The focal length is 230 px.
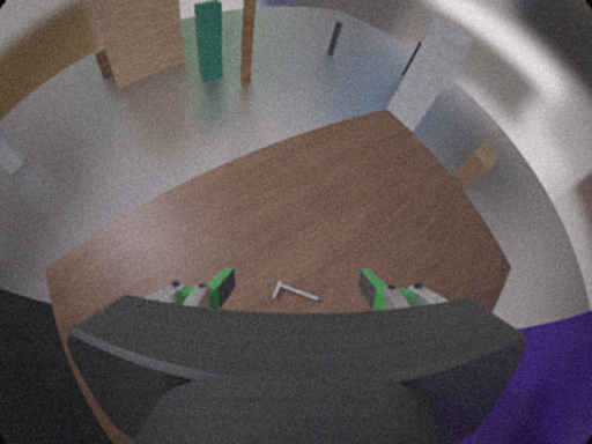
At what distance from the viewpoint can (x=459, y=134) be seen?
6.252ft

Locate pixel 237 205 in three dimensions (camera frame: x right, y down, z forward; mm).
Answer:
(-86, -25, 324)

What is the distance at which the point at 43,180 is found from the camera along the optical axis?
36.99 inches

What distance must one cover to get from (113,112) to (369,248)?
2111 millimetres

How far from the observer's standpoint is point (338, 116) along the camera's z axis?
1.571 m

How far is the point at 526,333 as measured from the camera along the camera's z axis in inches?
13.15

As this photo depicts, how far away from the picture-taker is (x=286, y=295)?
0.281m

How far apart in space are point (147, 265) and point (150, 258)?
11 mm

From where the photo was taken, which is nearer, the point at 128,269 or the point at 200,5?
the point at 128,269

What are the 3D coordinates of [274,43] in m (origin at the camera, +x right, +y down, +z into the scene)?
(-0.251, -2.097, 2.078)

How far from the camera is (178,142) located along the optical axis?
124.1 centimetres

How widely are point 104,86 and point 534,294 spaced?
4778mm

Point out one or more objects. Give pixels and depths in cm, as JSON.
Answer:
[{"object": "hex key", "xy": [293, 290], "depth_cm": 27.9}]

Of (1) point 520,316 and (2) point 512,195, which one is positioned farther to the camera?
(2) point 512,195

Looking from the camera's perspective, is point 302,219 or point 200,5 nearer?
point 302,219

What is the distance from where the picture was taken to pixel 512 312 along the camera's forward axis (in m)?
1.105

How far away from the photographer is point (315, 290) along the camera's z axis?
29.0 cm

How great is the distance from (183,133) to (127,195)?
540 millimetres
